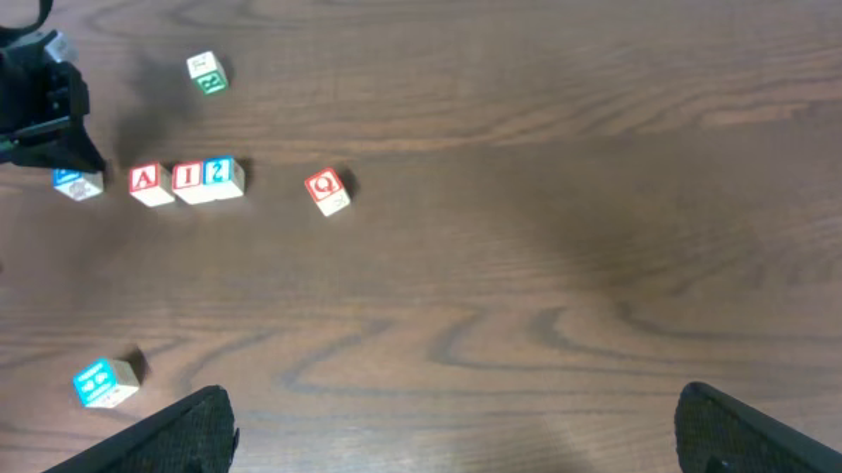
Operator: Ignoring left-right and up-down, how far ahead of the fingers along the approach axis is the cube located at (105,383)?
Robot: 232 mm
Operator: teleop check: sideways distance from claw to the cube located at (105,383)?
Robot: 294 mm to the left
